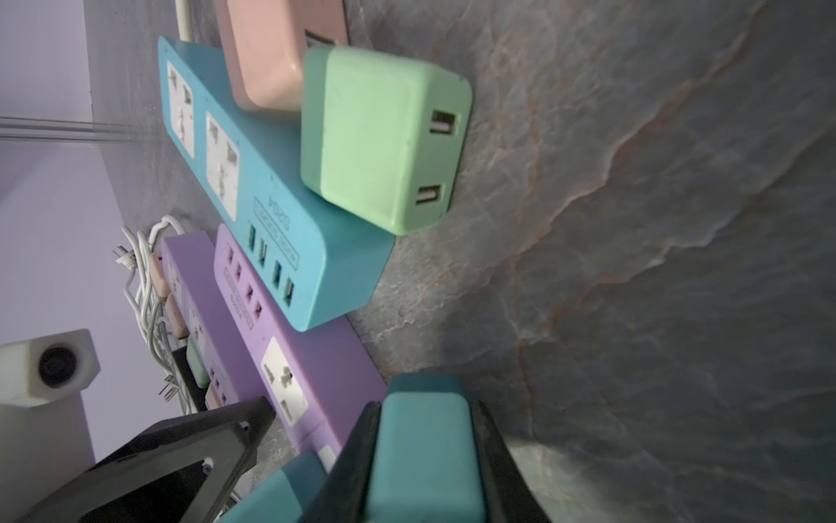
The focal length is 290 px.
Input: Please work out how wide the mint-green cube adapter near <384, 106> is.
Output: around 49 millimeters
Input: How far into the scene is the blue plastic power strip near <318, 253>, counting from the camera?
Output: around 94 millimeters
Input: Looking at this photo, what's the depth of the mint-green cube adapter near <384, 106>?
Output: around 70 millimeters
